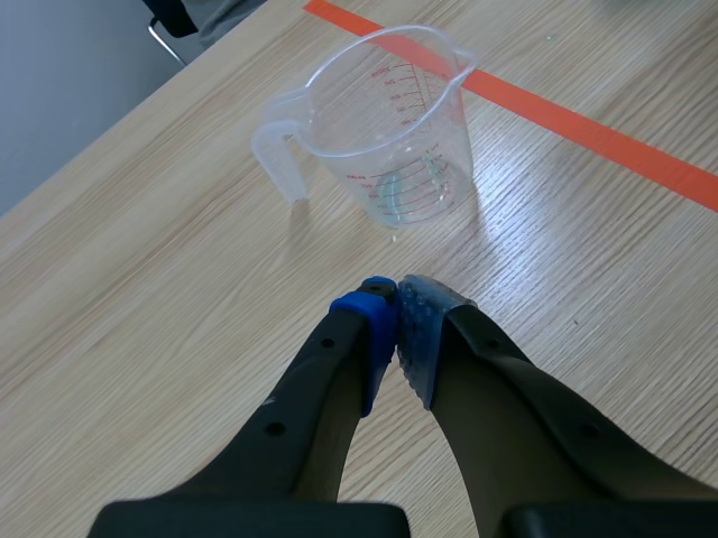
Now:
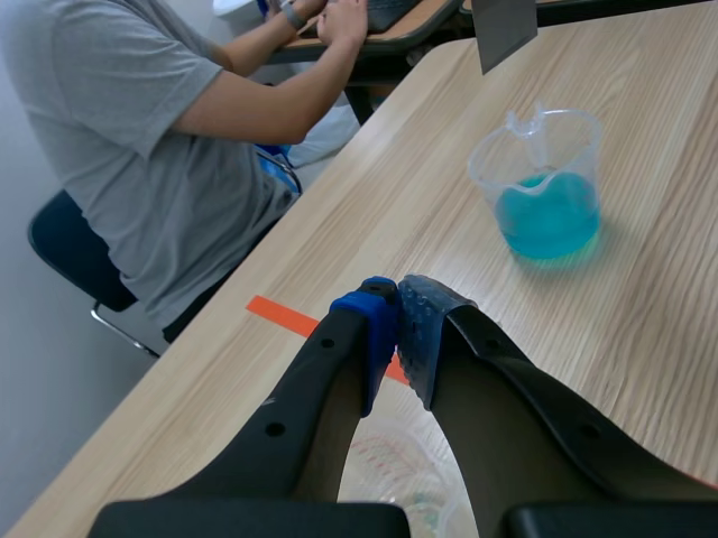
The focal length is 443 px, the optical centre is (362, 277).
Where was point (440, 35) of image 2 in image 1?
out of view
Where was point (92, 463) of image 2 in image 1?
[143, 120]
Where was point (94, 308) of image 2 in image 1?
[151, 24]
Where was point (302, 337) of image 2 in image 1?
[353, 35]
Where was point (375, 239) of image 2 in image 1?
out of view
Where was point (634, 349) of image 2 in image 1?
[689, 62]
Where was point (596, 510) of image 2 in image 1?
on the gripper
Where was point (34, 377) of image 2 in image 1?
[91, 78]
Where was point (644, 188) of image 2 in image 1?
out of view
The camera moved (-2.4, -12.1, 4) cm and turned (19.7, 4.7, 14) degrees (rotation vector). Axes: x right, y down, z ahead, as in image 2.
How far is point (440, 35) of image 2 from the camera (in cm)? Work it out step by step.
Same point in image 1: out of view, so can't triangulate
Estimated depth ≈ 86.4 cm
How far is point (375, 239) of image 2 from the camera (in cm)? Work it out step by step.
Same point in image 1: out of view, so can't triangulate
Estimated depth ≈ 46.4 cm
